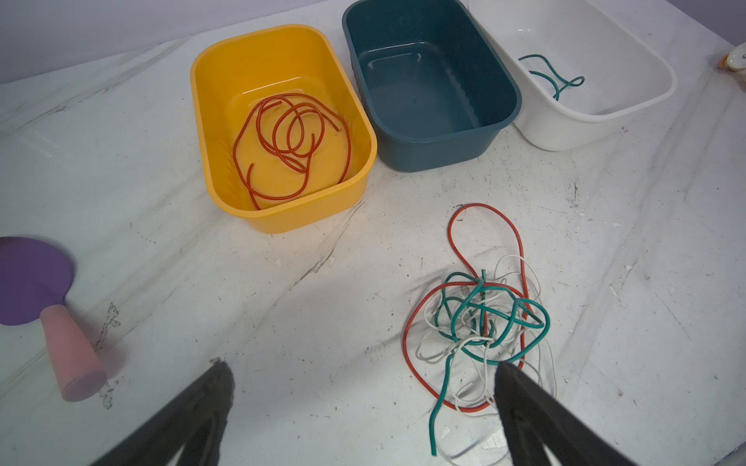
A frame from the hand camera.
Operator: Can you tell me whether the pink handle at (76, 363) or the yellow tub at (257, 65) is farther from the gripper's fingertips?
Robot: yellow tub
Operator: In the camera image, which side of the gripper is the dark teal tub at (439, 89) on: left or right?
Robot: right
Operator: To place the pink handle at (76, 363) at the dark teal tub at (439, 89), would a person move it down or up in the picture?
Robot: up
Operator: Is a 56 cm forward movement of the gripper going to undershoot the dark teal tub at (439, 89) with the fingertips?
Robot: No
